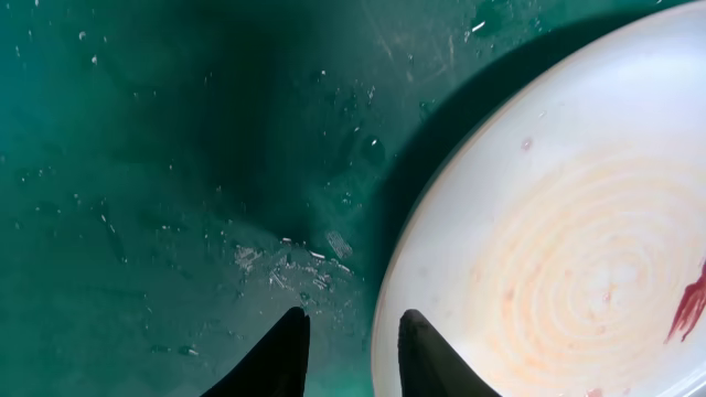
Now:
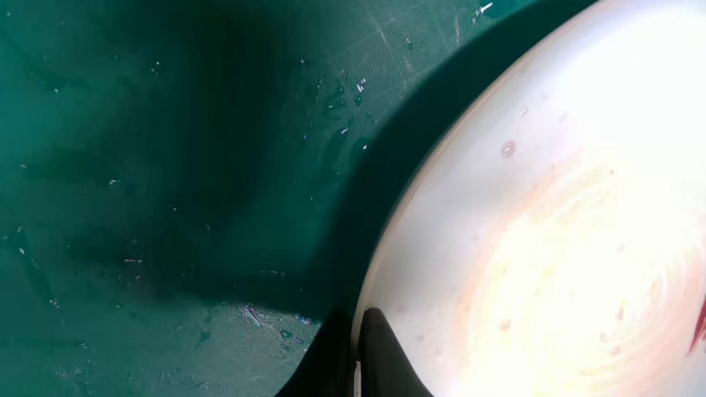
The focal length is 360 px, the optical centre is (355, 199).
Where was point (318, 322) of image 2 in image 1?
[332, 288]
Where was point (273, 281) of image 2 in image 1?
[295, 251]
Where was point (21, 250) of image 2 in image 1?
[103, 217]
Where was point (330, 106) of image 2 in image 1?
[345, 109]
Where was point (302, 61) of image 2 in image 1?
[324, 72]
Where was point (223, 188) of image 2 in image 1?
[258, 173]
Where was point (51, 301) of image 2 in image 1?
[123, 259]
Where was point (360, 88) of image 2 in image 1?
[370, 95]
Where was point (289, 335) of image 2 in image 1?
[307, 297]
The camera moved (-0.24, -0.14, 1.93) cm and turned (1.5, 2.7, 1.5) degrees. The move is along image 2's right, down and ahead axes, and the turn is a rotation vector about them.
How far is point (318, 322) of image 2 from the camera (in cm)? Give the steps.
Match in image 1: (332, 288)
Lens distortion: small
With the camera's turn undone = (332, 288) rotated by (-1.5, -2.7, -1.5) degrees = (317, 299)
Shift in y = 299 - 322 = -23 px
Pixels from centre = 299 - 199 = 100 px
Depth = (focal length * move down - pixels from centre * move ahead) / shift = (360 * (-0.14) - 100 * 1.93) / (-23) = (-50.4 - 193) / (-23) = -243.4 / (-23) = 10.6 cm
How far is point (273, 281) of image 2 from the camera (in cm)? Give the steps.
Match in image 1: (295, 251)
Lens distortion: small
With the camera's turn undone = (295, 251) rotated by (-1.5, -2.7, -1.5) degrees = (279, 263)
Shift in y = 263 - 281 = -18 px
Pixels from centre = 263 - 199 = 64 px
Depth = (focal length * move down - pixels from centre * move ahead) / shift = (360 * (-0.14) - 64 * 1.93) / (-18) = (-50.4 - 123.52) / (-18) = -173.92 / (-18) = 9.7 cm
